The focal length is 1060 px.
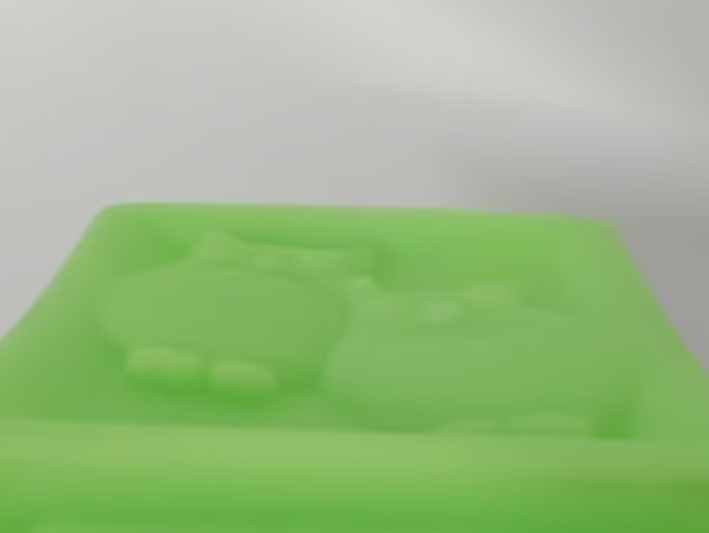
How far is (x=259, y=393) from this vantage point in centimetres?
8.2

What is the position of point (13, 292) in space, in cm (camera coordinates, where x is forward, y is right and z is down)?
(20.3, -6.5, 0.5)

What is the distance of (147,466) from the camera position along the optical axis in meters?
0.07

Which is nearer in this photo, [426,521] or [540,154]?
[426,521]

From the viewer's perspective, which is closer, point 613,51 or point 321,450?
point 321,450

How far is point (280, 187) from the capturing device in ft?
0.64

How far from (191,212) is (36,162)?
98mm

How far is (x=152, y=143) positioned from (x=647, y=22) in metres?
0.09

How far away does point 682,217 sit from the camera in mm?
197

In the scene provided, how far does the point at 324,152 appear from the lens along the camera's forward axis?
7.63 inches

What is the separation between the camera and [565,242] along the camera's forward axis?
109mm

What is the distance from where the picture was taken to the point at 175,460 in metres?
0.07

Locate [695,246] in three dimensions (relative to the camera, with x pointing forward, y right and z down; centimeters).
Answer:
(19.9, 6.4, -0.4)

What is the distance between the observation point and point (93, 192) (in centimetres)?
19.7

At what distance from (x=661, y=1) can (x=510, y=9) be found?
0.03 m

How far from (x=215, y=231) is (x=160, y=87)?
94 millimetres

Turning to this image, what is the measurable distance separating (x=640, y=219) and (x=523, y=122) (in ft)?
0.10

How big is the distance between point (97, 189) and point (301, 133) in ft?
0.13

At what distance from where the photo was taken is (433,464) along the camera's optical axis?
73 millimetres

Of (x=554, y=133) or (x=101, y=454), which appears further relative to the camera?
(x=554, y=133)

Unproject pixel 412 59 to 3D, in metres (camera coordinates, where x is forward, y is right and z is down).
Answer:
(0.188, 0.010, -0.037)
